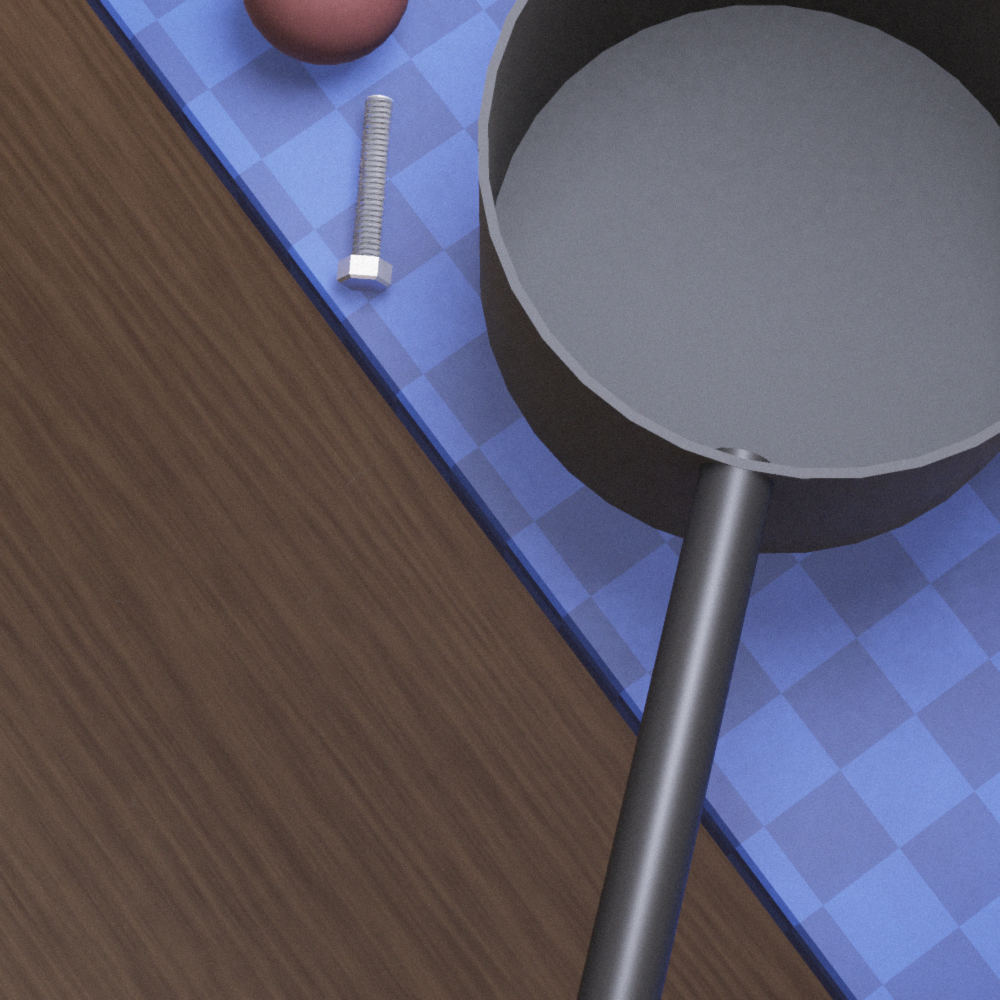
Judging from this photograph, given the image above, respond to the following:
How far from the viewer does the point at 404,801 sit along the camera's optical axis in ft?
5.396

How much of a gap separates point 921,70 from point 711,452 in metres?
0.215

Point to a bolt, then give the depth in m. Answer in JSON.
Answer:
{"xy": [370, 202], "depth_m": 0.920}

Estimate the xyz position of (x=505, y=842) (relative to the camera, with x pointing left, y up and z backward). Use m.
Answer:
(-0.003, -0.202, -1.641)

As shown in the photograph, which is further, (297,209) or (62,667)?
(62,667)

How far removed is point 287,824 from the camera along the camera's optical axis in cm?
164.0

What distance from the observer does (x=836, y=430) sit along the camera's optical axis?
0.914 metres

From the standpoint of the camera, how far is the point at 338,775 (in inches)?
64.85

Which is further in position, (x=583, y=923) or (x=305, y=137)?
(x=583, y=923)

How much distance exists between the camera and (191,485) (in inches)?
66.36

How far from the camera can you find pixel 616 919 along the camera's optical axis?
74.1 centimetres

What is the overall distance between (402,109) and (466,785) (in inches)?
30.31

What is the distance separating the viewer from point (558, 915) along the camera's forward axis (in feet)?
5.354

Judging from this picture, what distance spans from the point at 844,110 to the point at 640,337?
4.21 inches

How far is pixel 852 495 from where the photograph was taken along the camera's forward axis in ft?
2.693

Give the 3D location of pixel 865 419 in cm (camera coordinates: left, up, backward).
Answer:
(-12.0, 2.7, -91.5)

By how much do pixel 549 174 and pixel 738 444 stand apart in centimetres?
11.2

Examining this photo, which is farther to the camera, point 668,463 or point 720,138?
point 720,138
